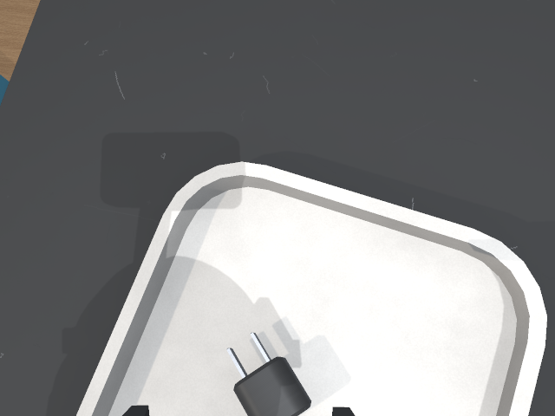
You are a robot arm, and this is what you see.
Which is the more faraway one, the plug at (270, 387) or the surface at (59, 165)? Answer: The surface at (59, 165)
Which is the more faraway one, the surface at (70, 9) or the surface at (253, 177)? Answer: The surface at (70, 9)
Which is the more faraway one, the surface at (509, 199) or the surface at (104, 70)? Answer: The surface at (104, 70)
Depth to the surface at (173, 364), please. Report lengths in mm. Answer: 253mm
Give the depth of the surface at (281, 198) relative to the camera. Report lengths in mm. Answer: 269mm
